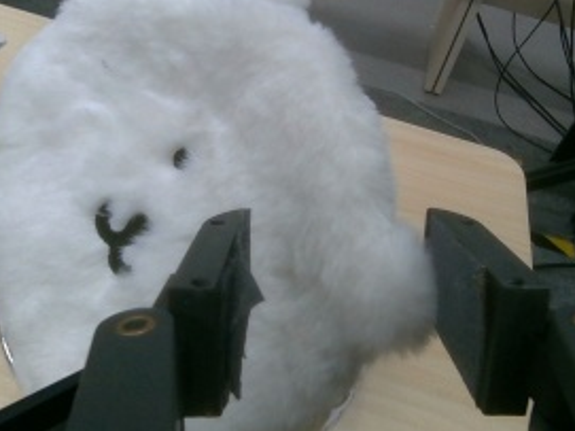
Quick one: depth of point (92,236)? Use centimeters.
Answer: Roughly 13.6 centimeters.
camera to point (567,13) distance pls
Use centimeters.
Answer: Roughly 123.7 centimeters.
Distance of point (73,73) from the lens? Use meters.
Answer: Roughly 0.141 meters.
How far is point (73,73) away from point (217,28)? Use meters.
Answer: Roughly 0.048 meters.
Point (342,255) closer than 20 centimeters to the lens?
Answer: Yes.
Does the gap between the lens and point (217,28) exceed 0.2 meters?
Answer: No.
